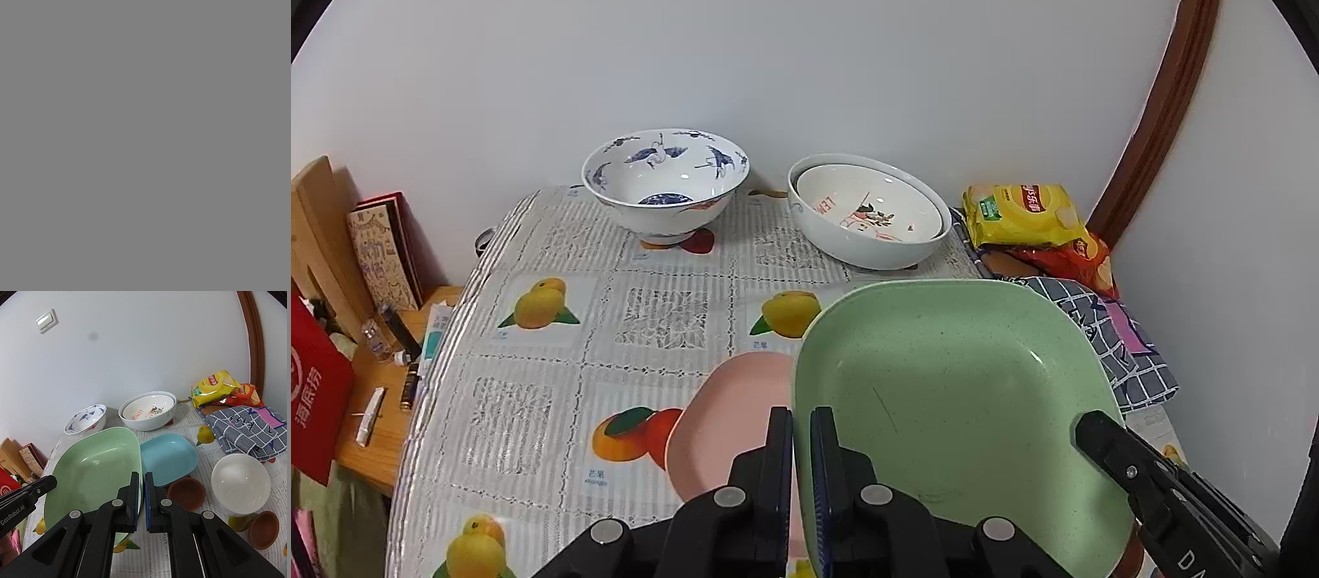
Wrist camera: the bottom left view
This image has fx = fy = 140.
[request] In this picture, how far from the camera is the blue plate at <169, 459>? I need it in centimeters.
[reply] 32.7 cm
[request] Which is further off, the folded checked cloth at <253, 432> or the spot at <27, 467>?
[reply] the spot at <27, 467>
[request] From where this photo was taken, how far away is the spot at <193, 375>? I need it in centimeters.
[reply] 48.6 cm
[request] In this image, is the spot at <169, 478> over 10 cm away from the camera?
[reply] yep
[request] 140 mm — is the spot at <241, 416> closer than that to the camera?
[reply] nope
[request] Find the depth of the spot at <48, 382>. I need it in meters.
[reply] 0.457 m
